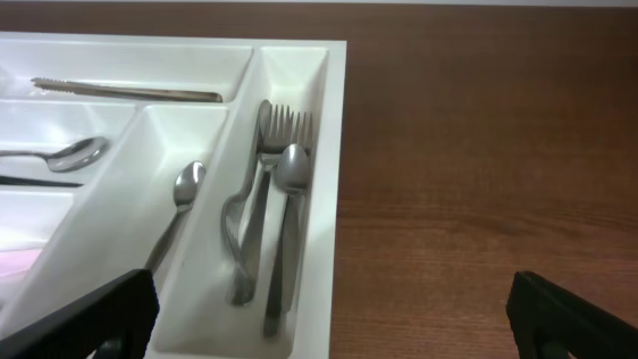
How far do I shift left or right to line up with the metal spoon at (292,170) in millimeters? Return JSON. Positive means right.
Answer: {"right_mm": -31}
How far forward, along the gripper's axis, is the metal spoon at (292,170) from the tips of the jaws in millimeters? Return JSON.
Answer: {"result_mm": 202}
